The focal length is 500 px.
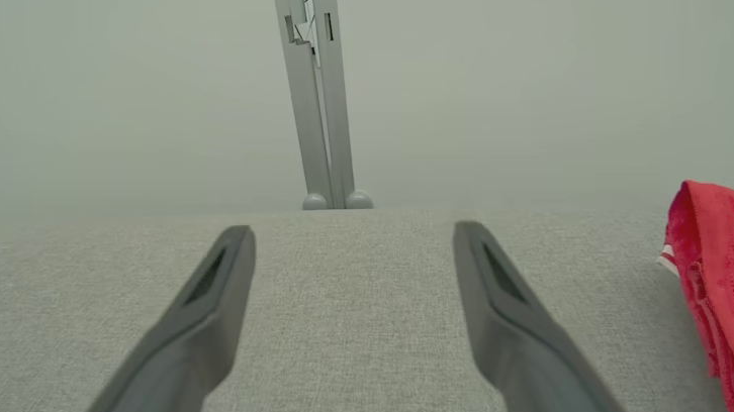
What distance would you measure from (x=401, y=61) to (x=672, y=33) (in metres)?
0.33

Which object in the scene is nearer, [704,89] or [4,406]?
[4,406]

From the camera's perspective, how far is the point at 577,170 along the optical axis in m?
0.71

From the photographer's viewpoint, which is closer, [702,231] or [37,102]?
[702,231]

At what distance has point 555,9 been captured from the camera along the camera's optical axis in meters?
0.61

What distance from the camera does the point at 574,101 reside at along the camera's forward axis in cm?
66.3

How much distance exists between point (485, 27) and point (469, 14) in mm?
27

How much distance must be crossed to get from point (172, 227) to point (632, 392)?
14.97 inches

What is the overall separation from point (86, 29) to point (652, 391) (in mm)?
767

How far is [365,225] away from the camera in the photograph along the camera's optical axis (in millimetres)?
428

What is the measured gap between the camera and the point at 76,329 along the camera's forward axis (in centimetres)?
32.1

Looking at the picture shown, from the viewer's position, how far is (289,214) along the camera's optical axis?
1.516 ft

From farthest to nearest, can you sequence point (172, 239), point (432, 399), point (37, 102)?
point (37, 102), point (172, 239), point (432, 399)

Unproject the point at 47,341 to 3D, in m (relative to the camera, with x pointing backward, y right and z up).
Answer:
(-0.313, -0.209, -0.089)

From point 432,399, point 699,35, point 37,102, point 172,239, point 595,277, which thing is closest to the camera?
point 432,399

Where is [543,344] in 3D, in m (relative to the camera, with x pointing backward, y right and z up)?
(-0.077, 0.027, -0.021)

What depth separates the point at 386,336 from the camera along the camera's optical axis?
297 mm

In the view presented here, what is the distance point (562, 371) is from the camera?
2.87 inches

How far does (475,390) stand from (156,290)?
0.23 m

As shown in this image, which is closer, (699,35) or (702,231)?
(702,231)

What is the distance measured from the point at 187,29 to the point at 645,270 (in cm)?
60.9

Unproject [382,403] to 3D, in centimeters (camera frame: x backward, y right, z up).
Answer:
(-25.7, 0.8, -10.0)

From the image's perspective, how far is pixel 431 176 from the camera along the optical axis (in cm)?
73.6
